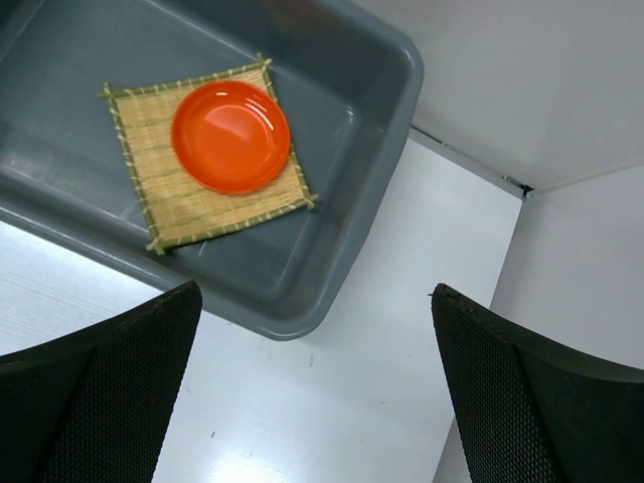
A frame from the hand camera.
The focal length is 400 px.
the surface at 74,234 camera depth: 0.36 meters
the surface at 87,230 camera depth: 0.40 meters
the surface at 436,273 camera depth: 0.60 meters
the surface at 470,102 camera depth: 0.54 meters
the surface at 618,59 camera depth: 0.38 meters
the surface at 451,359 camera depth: 0.12 meters
